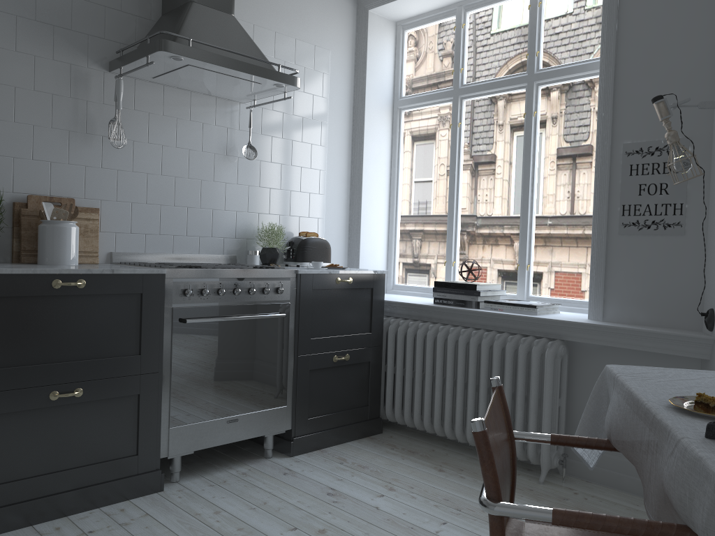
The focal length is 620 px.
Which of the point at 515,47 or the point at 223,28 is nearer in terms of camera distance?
the point at 223,28

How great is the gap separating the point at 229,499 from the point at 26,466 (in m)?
0.85

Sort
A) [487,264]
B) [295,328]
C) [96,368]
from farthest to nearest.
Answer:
[487,264], [295,328], [96,368]

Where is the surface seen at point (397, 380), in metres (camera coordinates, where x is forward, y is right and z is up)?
(3.85, 0.25, -0.70)

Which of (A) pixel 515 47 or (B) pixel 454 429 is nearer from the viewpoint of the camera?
(B) pixel 454 429

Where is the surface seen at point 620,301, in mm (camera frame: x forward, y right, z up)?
(3121, 1325, -171)

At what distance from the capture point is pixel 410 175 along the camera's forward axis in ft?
15.0

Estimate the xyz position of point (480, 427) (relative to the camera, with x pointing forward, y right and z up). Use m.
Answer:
(1.19, 0.24, -0.31)

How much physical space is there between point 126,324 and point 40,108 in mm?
1185

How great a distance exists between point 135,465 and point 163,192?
1.48 m

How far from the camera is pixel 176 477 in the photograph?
299 cm

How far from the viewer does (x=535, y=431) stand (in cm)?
320

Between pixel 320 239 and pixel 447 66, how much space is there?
1535 mm

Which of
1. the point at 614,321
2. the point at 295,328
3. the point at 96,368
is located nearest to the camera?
the point at 96,368

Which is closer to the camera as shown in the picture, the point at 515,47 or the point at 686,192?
the point at 686,192

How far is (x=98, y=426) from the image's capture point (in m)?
2.67

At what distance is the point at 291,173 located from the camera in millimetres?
4113

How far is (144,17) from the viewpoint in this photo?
132 inches

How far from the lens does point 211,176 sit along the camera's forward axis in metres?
3.69

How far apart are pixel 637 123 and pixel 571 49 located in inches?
33.9

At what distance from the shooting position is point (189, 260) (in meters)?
3.59

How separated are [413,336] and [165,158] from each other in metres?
1.79

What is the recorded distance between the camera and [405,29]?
4.60 metres
